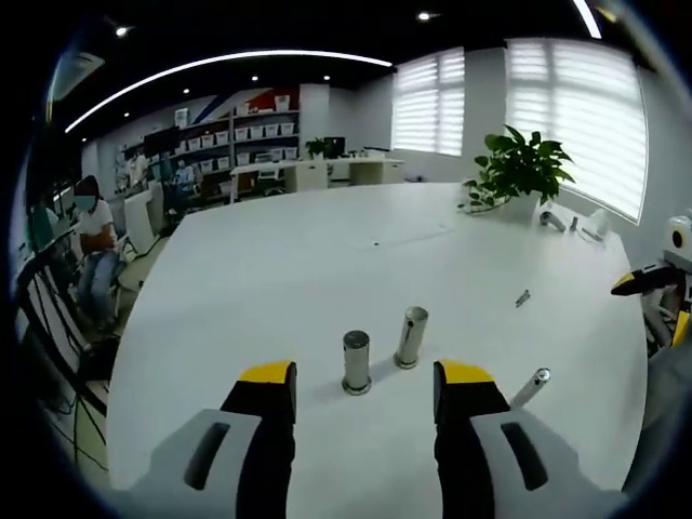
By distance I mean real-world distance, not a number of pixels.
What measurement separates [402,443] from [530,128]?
9.174 ft

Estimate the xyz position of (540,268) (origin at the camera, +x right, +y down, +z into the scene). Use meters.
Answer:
(0.385, 0.010, 0.380)

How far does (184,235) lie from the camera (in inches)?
19.95

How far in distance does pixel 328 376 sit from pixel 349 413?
0.04m

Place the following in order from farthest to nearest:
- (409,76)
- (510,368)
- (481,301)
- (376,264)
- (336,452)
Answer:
(409,76), (376,264), (481,301), (510,368), (336,452)

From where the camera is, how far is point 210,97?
126.60 inches

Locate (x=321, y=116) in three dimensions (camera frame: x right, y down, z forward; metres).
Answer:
(-0.892, -3.379, 4.394)

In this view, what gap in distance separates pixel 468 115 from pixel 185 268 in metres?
3.21

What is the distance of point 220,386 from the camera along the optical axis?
0.17 metres

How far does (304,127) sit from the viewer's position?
14.165 feet

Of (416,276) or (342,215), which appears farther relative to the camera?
(342,215)

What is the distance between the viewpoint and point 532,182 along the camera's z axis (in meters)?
0.60

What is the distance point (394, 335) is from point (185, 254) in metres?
0.47

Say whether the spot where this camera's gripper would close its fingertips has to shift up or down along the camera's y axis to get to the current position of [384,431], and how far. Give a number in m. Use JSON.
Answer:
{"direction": "down", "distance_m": 0.076}

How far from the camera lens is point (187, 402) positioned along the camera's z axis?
14.0cm

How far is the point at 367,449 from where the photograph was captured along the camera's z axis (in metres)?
0.13

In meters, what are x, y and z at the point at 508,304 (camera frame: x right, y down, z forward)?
(0.220, 0.060, 0.285)

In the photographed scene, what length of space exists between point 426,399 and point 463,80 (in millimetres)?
3547

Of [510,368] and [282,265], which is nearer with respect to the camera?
[510,368]

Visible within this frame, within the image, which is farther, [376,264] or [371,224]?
[371,224]

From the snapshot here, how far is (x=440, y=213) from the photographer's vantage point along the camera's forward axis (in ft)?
2.19

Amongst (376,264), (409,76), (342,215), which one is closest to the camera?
(376,264)

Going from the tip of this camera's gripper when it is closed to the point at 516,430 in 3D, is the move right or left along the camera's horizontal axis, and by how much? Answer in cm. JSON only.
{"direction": "right", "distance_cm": 4.7}

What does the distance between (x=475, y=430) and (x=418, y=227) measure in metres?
0.53

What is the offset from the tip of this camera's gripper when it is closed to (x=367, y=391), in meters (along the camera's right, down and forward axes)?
(0.002, 0.055, 0.065)

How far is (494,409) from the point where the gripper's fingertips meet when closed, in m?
0.07

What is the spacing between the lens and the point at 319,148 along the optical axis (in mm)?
2924
